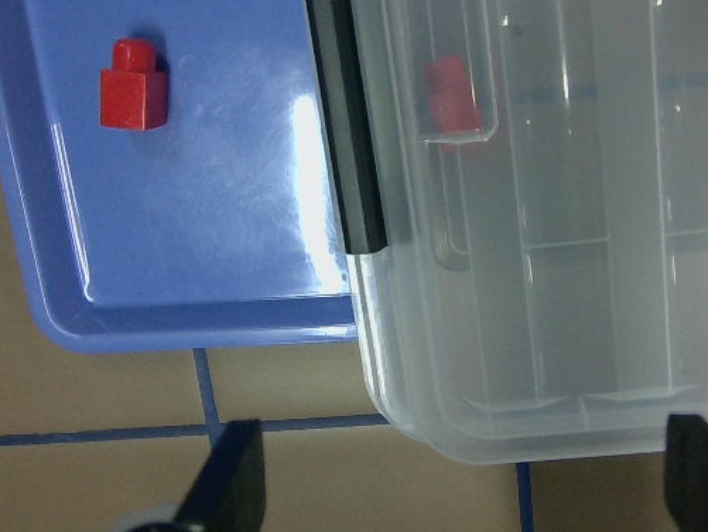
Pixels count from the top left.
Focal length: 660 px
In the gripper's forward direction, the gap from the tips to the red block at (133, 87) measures 27.5 cm.
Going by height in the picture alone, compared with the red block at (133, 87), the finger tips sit lower.
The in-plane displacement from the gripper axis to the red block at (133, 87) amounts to 19.3 cm to the left and 9.7 cm up.
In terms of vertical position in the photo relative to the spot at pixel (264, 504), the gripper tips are further up.
